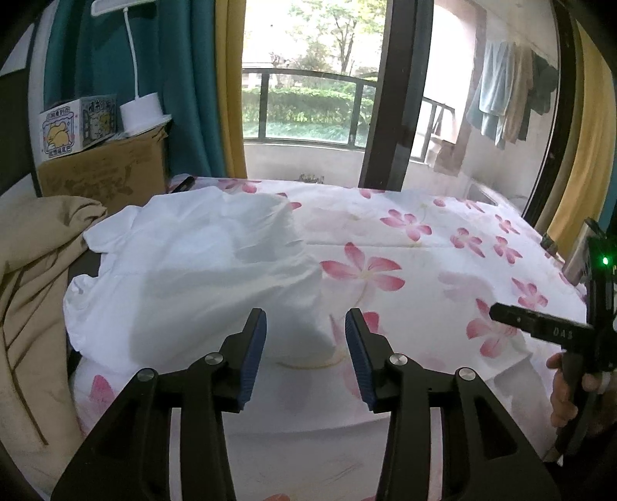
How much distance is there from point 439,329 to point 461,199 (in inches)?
19.94

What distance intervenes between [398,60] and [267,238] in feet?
1.632

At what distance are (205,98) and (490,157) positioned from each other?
7.857 ft

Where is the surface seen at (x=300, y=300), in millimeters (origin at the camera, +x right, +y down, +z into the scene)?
(-4, 34, 171)

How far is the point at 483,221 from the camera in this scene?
468 mm

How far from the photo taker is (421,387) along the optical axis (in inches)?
2.38

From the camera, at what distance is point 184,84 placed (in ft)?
0.981

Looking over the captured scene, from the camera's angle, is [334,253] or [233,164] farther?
[233,164]

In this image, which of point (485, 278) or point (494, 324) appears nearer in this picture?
point (494, 324)

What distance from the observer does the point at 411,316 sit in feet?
0.772

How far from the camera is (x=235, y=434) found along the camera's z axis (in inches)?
5.01

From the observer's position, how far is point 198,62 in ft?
0.904

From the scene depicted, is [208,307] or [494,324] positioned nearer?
[208,307]

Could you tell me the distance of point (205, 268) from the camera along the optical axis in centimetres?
18.0

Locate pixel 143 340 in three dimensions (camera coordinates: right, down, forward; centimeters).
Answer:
(-11.2, 6.0, 12.7)

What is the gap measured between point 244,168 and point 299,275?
348mm

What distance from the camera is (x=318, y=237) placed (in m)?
0.339
